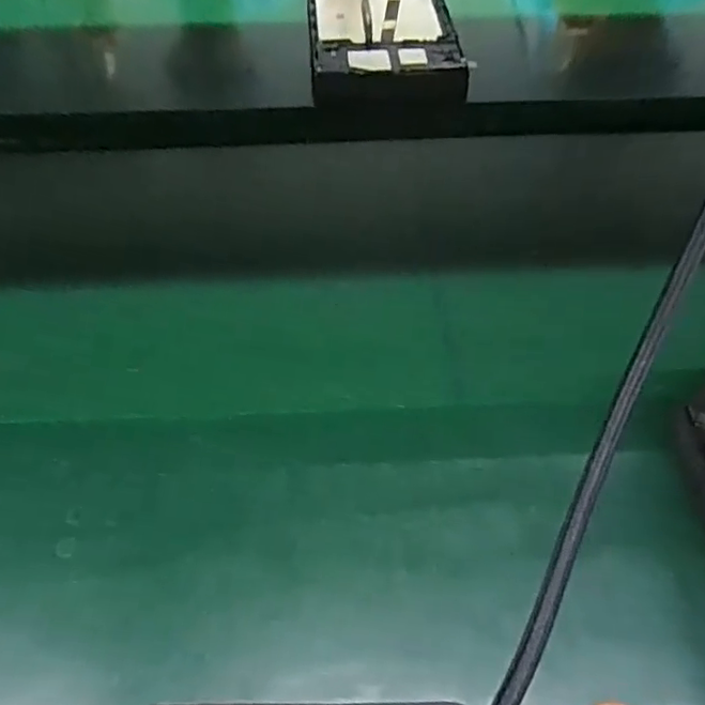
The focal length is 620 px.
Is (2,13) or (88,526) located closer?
(88,526)

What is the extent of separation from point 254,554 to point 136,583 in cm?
6.5

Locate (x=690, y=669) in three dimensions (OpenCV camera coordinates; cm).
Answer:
(17.4, 16.3, 32.3)

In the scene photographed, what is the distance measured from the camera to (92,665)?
0.314 meters

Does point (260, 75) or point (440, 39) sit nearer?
point (440, 39)

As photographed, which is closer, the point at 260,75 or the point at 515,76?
the point at 515,76

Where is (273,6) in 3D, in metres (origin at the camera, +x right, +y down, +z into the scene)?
(-0.167, -0.727, 1.298)

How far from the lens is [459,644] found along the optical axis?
1.075 ft

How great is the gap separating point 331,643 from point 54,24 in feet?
4.028

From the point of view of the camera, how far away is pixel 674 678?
32.2 cm

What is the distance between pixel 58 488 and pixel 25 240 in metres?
0.544

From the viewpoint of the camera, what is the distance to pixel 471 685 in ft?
1.042

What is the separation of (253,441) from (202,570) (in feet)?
0.265

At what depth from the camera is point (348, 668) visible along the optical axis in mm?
320

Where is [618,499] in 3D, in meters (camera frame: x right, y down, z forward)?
(0.155, 0.086, 0.365)

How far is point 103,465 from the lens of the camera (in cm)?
37.4

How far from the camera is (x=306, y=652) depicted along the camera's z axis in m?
0.324

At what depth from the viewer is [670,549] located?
1.156 ft

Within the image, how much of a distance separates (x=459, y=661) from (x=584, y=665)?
0.067m

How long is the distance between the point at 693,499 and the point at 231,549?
0.873 ft

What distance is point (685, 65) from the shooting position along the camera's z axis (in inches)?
43.99

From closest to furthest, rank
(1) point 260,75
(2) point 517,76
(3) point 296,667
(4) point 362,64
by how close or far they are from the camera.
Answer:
1. (3) point 296,667
2. (4) point 362,64
3. (2) point 517,76
4. (1) point 260,75

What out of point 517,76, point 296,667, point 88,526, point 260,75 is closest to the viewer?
point 296,667
